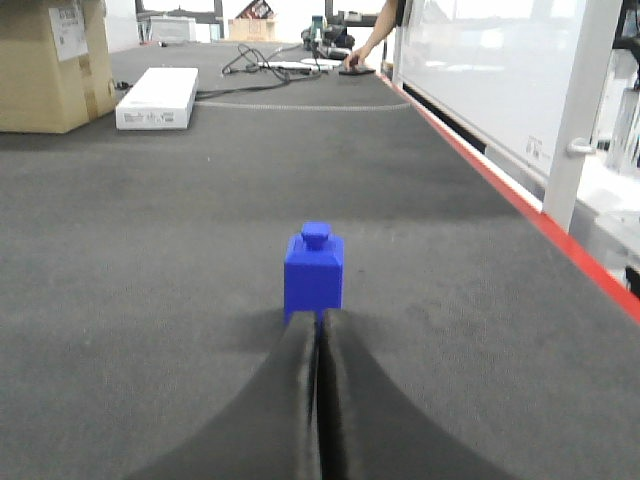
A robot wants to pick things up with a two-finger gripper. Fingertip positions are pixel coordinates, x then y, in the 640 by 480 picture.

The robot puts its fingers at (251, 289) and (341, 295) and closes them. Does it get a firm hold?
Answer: No

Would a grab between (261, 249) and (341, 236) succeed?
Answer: No

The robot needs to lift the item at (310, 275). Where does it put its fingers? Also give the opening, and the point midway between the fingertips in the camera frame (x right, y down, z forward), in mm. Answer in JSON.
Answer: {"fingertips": [[274, 260], [355, 264]], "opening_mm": 67, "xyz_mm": [-4, 32, 404]}

